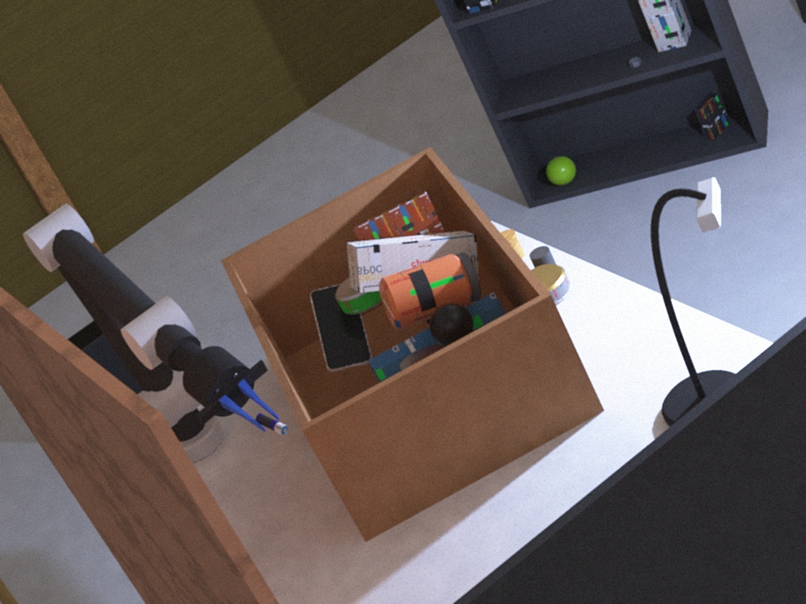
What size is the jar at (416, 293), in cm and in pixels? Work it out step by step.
True size ≈ 14.8 cm
Edge pixels: (384, 305), (476, 274)
Size in pixels = √((476 - 384)² + (305 - 274)²) = 97 px
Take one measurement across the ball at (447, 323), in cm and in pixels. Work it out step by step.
True size ≈ 6.4 cm
Edge pixels: (430, 332), (469, 313)
Size in pixels = √((469 - 430)² + (332 - 313)²) = 43 px
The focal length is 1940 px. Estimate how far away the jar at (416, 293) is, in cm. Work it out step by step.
Distance = focal length · true size / size in pixels = 1940 · 14.8 / 97 = 296.0 cm
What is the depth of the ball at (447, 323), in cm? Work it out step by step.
Distance = focal length · true size / size in pixels = 1940 · 6.4 / 43 = 288.7 cm
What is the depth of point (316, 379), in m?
3.239
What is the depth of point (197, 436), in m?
3.185
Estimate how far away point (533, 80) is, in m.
4.814
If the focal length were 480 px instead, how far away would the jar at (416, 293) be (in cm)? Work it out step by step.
Distance = focal length · true size / size in pixels = 480 · 14.8 / 97 = 73.2 cm
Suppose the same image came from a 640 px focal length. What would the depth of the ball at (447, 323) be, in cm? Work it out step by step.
Distance = focal length · true size / size in pixels = 640 · 6.4 / 43 = 95.3 cm
